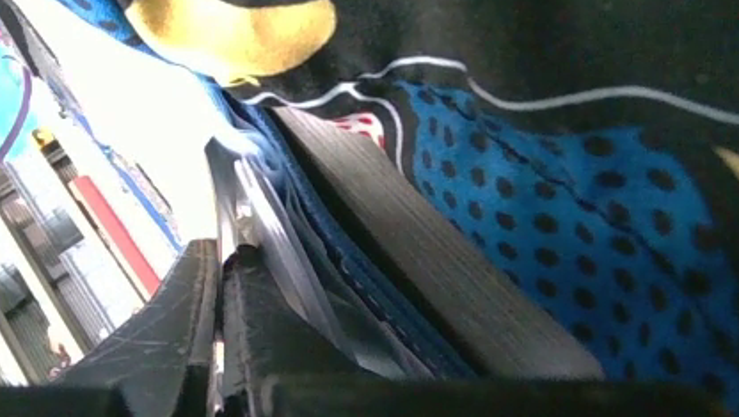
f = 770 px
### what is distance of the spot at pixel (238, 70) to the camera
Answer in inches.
about 3.3 in

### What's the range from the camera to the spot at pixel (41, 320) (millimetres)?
about 3957 mm

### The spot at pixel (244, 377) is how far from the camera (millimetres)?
about 81 mm

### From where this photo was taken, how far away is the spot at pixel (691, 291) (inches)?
about 2.4 in

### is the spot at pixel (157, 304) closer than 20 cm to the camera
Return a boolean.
true

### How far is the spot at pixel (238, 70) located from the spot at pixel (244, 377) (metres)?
about 0.033 m

